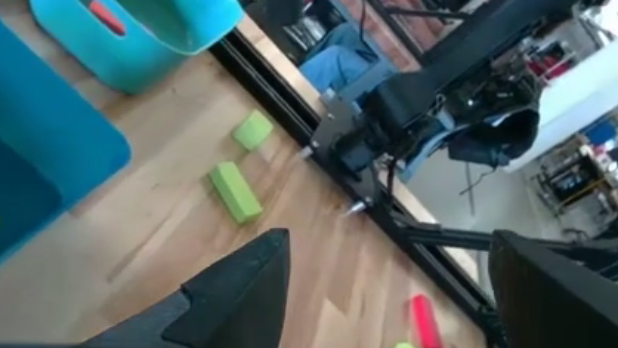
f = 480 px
* **fingers to the blue tray near (8, 148) forward along the gripper's pointing direction:** 0.215 m
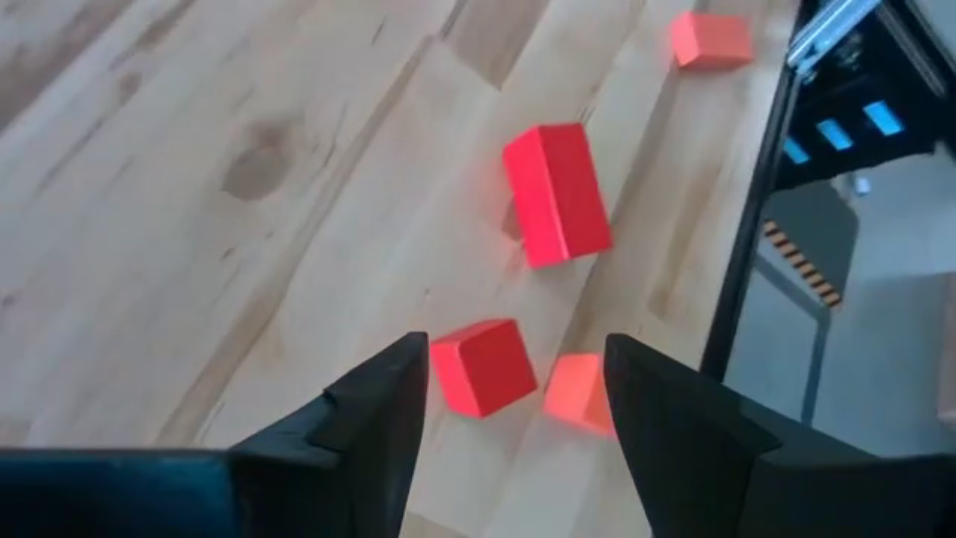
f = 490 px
* **fingers to the orange block near (711, 42) forward along the gripper's pointing direction:** 0.243 m
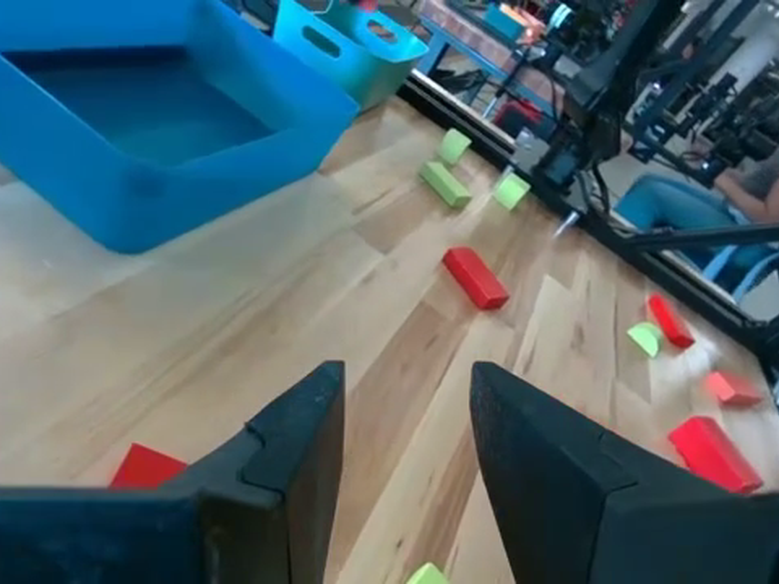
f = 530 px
* **fingers to the red bar near (486, 291) forward along the gripper's pointing direction:** 0.321 m
